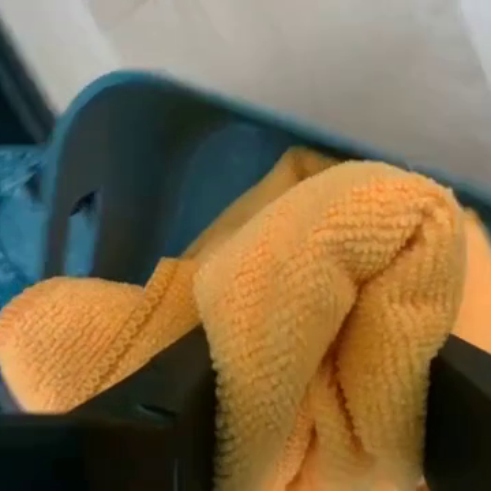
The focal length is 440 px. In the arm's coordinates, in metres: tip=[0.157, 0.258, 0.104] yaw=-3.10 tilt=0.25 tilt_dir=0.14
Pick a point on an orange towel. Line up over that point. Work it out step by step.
Orange towel: at (330, 314)
Where the gripper would land: (319, 322)
Error right in the image ≈ 0.005 m
Error up in the image ≈ 0.018 m
Image right, in the arm's axes = (cos(yaw), sin(yaw)) = (cos(-3.10), sin(-3.10)) = (-0.999, -0.042)
Image up, in the arm's axes = (-sin(yaw), cos(yaw)) = (0.042, -0.999)
Move = error right × image right + error up × image up = 0.005 × (-0.999, -0.042) + 0.018 × (0.042, -0.999) = (-0.004, -0.018) m
New position = tip + move = (0.157, 0.258) + (-0.004, -0.018) = (0.153, 0.240) m
Distance to move = √((-0.004)² + (-0.018)²) = 0.018 m
Lined up before moving (within 0.02 m)? 0.018 < 0.02, so yes
